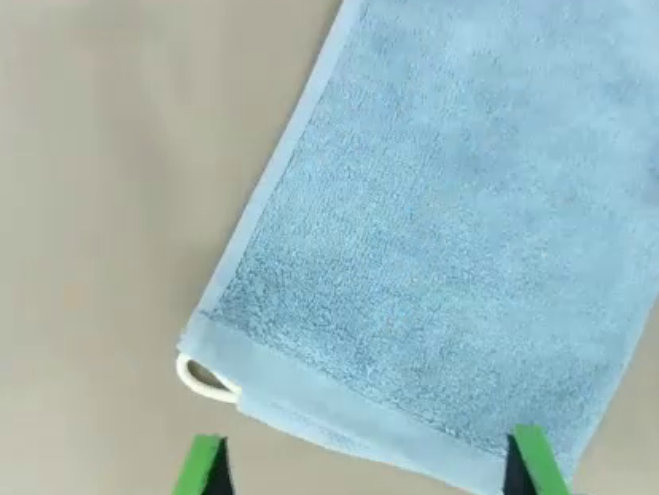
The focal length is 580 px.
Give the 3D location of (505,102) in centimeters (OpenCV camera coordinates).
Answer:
(7.1, -6.0, 22.4)

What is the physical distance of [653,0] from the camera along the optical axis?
0.216 meters

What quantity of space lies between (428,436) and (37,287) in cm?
18.8

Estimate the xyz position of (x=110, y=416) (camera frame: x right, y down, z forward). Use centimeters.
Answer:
(-10.2, 7.5, 24.5)

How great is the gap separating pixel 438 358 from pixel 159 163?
0.142 metres

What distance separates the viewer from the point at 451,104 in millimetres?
224

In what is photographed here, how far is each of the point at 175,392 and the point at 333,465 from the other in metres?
0.078

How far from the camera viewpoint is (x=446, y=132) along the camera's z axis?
0.226 meters

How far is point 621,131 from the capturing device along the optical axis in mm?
225

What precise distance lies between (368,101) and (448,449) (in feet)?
0.512

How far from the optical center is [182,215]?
0.760ft

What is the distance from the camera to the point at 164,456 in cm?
24.8

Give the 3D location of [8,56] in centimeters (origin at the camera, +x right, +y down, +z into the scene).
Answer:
(-14.3, -8.7, 22.1)

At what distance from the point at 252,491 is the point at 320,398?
2.29 inches

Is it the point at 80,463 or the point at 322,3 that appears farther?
the point at 80,463

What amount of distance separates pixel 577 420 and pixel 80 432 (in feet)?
0.771

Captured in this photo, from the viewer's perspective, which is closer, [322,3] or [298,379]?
[322,3]

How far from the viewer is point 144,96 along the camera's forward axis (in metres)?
0.224

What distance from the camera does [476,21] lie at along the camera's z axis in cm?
21.9

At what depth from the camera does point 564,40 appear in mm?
220

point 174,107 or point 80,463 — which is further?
point 80,463
